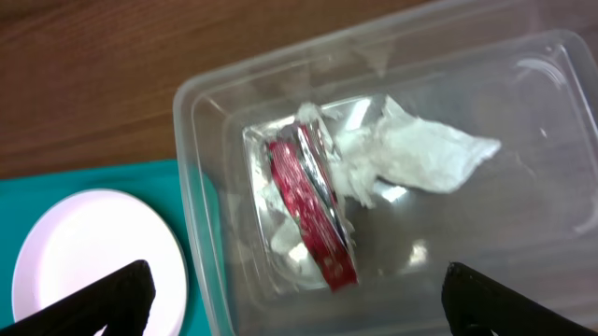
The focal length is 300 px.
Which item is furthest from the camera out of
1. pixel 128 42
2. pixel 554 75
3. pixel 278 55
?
pixel 128 42

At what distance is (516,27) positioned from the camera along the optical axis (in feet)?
0.808

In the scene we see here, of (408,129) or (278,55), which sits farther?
(408,129)

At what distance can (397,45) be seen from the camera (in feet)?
0.732

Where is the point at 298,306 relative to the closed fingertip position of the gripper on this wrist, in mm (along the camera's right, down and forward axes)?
(2, 92, 180)

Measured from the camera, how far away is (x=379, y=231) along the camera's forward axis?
0.265 m

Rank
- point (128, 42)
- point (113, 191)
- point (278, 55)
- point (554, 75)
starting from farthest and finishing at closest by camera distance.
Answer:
point (128, 42) → point (113, 191) → point (554, 75) → point (278, 55)

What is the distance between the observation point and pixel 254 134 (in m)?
0.288

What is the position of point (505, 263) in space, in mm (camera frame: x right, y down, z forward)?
(172, 80, 248)

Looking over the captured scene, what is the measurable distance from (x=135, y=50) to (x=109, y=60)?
32 mm

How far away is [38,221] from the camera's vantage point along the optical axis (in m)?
0.303

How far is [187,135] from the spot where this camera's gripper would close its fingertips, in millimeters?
141

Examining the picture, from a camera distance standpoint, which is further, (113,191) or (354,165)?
(113,191)

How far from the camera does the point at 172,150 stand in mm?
312

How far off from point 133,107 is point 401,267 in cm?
31.3

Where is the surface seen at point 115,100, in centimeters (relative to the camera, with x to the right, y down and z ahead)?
(-19.8, -7.3, 33.0)

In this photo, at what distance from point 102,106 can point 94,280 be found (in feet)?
0.604

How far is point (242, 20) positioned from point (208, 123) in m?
0.139

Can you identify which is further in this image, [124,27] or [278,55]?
[124,27]

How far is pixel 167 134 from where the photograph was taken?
31.5cm

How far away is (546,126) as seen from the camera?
0.814ft

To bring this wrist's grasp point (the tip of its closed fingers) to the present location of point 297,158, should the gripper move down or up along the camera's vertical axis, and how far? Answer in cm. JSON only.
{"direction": "up", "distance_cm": 4.2}

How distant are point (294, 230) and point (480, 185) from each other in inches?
6.40

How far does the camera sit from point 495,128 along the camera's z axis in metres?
0.255

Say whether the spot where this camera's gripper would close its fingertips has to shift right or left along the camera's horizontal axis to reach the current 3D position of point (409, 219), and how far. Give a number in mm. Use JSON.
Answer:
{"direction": "right", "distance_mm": 98}

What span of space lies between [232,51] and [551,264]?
34.4cm

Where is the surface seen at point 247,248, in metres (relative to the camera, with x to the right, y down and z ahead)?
(-0.045, 0.076, 0.280)
